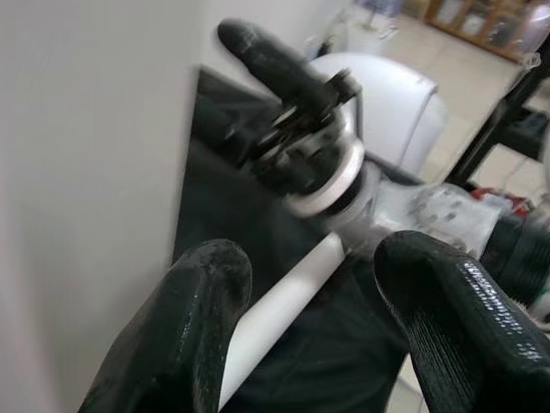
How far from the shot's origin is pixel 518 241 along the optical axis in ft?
0.858

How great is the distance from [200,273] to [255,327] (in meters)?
0.228

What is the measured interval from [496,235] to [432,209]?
1.70 inches

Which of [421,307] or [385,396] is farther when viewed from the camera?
[385,396]

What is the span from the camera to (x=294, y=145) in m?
0.278

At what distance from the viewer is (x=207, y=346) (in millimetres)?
68

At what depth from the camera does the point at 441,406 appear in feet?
0.229

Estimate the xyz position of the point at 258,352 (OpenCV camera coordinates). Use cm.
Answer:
(-1.1, 10.3, 28.4)

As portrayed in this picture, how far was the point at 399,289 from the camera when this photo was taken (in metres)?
0.089

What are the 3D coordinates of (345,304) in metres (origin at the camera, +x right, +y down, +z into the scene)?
(0.060, 0.084, 0.346)

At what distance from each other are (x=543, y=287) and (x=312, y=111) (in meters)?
0.185

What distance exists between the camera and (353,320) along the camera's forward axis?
34.0 centimetres

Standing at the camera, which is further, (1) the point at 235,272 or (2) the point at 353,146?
(2) the point at 353,146

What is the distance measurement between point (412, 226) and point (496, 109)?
66.2cm

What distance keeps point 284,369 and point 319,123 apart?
18.2cm

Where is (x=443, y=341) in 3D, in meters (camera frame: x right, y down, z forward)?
(0.029, 0.024, 0.070)

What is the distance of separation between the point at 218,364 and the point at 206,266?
19 mm

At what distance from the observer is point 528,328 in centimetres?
6.0

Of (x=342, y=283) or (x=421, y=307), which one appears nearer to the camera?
(x=421, y=307)

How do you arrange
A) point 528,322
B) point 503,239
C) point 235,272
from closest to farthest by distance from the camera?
point 528,322, point 235,272, point 503,239

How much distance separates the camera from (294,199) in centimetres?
30.6

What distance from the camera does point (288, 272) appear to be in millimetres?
347

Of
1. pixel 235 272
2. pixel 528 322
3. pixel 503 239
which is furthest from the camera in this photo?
pixel 503 239
